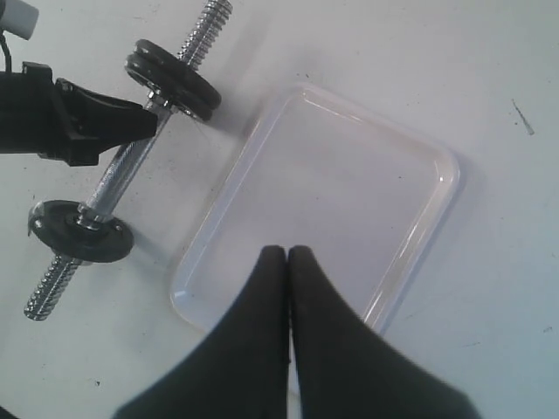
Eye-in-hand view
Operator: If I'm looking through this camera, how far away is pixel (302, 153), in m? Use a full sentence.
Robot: The camera sees pixel (302, 153) at a depth of 0.447 m.
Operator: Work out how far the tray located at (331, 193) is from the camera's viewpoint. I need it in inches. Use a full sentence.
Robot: Measured from the camera, the tray located at (331, 193) is 17.0 in away.
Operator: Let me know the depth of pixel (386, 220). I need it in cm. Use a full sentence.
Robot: In this image, the depth of pixel (386, 220) is roughly 41.7 cm.
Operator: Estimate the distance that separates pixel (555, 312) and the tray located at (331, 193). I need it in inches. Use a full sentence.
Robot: Measured point to point, pixel (555, 312) and the tray located at (331, 193) are 8.6 in apart.
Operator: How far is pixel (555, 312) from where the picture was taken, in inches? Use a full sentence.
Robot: The camera sees pixel (555, 312) at a depth of 14.7 in.
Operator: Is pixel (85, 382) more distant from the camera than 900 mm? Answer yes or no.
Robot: no
